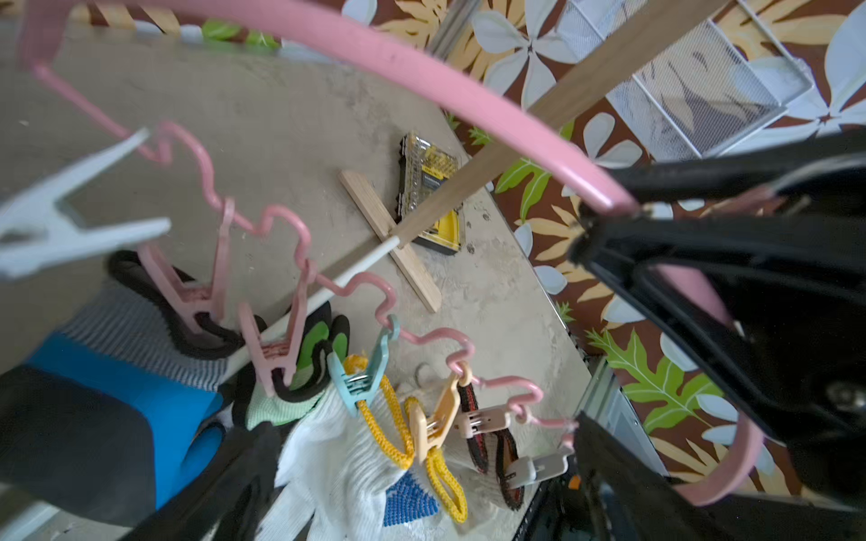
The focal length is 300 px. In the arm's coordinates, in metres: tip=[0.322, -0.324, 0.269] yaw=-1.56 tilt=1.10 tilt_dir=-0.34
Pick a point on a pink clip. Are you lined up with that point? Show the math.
Pink clip: pixel (191, 299)
Where the gripper would land if lowered vertically: (274, 445)
Error right in the image: about -0.081 m
Error up in the image: about 0.057 m
Image right, in the arm's axes = (cos(yaw), sin(yaw)) = (cos(-1.56), sin(-1.56)) = (0.011, -1.000)
Image up, in the arm's axes = (-sin(yaw), cos(yaw)) = (1.000, 0.011)
Move = error right * image right + error up * image up = -0.081 * (0.011, -1.000) + 0.057 * (1.000, 0.011) = (0.056, 0.082) m
Goal = tip + move = (0.322, -0.324) + (0.056, 0.082) = (0.378, -0.242) m
Distance to move = sqrt(0.056^2 + 0.082^2) = 0.099 m
Lined up (within 0.02 m)? 0.099 >= 0.02, so no
